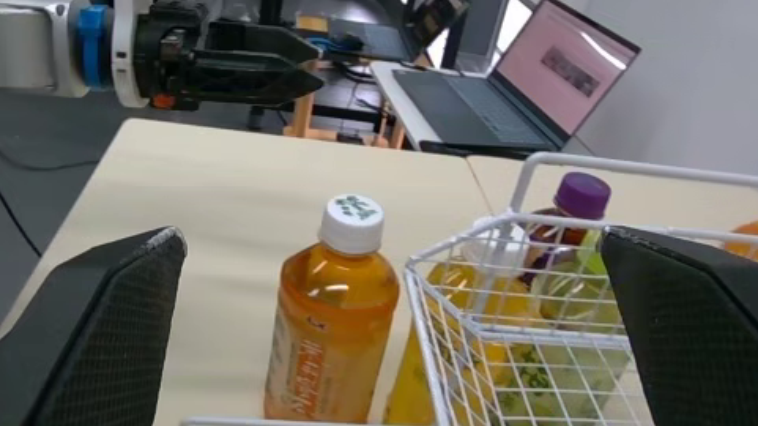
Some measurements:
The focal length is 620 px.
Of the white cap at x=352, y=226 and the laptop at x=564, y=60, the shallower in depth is the white cap.
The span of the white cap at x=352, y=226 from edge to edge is 3.1 centimeters.
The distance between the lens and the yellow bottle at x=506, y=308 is 31.6 centimeters.
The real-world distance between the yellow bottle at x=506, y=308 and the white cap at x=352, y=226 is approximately 9.0 centimeters.
